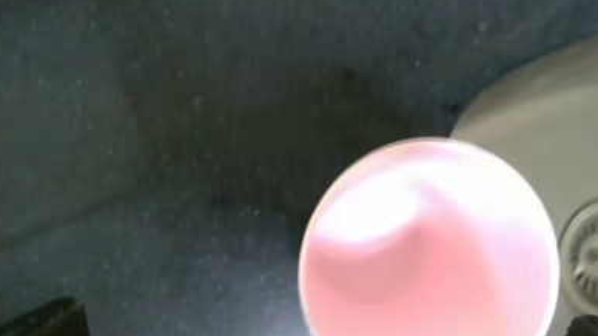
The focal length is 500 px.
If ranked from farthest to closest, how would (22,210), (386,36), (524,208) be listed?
(386,36) > (22,210) > (524,208)

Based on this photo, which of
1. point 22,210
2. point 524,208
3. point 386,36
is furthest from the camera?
point 386,36

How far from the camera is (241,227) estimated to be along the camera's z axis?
0.23 m

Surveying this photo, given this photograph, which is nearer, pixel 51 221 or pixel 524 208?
pixel 524 208

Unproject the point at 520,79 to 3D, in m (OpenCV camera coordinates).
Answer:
(0.111, -0.044, 0.251)

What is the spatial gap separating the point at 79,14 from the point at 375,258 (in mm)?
173

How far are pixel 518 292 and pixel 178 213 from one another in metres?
0.14

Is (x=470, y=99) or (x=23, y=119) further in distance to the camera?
(x=470, y=99)

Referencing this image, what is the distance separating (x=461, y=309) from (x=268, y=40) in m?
0.15

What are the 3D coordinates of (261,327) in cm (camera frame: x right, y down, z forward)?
(-1.7, 7.2, 22.3)

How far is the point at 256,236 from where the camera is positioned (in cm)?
22.7

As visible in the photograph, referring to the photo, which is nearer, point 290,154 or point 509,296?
point 509,296

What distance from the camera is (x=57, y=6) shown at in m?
0.23

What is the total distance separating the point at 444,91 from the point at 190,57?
0.404ft

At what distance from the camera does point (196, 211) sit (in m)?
0.23

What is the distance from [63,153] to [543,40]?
9.40 inches

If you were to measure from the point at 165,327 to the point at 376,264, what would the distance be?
0.10 m

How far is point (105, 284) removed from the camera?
0.22 meters

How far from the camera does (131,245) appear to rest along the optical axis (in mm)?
221

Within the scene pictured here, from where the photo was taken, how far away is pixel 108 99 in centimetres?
22.8

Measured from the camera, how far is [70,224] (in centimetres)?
21.9

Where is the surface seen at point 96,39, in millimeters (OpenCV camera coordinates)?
(-93, -59, 230)

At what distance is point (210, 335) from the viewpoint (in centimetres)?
22.0
